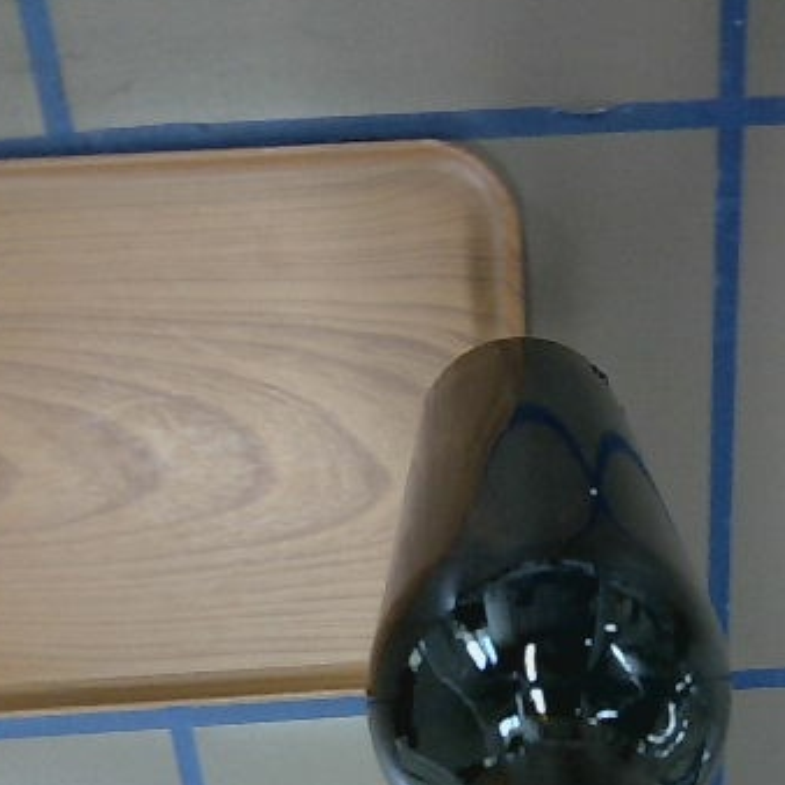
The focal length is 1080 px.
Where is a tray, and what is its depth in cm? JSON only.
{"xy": [82, 407], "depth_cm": 42.6}
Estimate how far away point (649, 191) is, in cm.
40.6
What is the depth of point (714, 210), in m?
0.410
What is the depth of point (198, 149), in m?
0.392
